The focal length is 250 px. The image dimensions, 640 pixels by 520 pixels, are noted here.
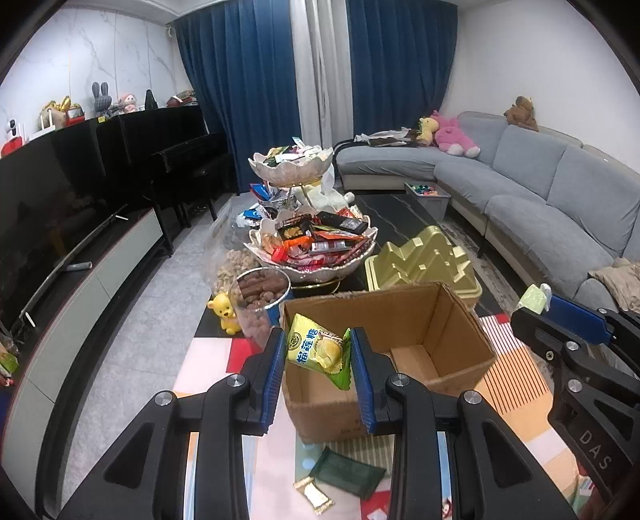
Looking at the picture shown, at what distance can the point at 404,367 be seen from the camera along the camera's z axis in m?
0.364

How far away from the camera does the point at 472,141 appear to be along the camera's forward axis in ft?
5.704

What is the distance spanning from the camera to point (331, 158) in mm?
507

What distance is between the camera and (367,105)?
6.793 ft

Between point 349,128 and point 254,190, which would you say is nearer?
point 254,190

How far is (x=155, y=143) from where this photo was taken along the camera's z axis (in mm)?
1438

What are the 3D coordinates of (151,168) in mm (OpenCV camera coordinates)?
(-1074, -668, 1221)

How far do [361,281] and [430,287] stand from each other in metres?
0.247

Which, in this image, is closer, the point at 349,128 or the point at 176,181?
the point at 176,181

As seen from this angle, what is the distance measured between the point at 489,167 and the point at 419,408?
7.376 feet

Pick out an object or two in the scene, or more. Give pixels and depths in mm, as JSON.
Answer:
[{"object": "worktop", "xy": [392, 208], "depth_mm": 889}, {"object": "gold tray", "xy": [424, 260], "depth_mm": 362}, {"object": "dark green pouch", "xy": [347, 474], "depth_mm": 240}, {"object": "cardboard box", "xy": [400, 332], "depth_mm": 370}, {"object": "yellow durian candy packet", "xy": [317, 348], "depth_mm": 110}, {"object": "tiered snack bowl", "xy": [311, 248], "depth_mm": 481}]

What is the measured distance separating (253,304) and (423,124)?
8.232ft

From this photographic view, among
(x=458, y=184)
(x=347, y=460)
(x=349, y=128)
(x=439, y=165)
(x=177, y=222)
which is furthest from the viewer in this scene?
(x=349, y=128)

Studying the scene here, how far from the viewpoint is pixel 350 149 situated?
5.968 ft

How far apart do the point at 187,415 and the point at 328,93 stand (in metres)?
2.674

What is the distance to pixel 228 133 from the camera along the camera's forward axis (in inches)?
84.14

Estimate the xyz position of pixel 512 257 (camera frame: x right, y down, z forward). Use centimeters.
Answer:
(95.1, -7.4, 92.4)

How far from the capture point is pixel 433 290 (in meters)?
0.325
